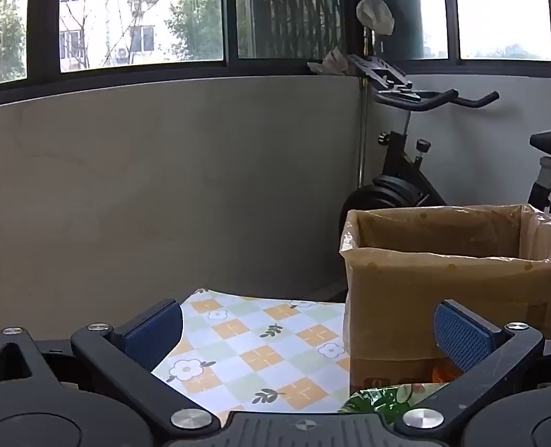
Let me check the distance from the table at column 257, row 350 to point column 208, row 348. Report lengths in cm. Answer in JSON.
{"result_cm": 8.4}
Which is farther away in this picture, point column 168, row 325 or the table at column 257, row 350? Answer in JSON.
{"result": "table at column 257, row 350"}
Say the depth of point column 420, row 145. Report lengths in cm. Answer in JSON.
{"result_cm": 132.6}
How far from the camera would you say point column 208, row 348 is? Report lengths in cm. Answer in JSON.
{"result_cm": 64.8}
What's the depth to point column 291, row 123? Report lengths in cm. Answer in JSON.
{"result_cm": 156.0}
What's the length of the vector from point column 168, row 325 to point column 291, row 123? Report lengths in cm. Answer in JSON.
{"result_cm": 149.8}
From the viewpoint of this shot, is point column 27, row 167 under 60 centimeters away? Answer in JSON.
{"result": false}
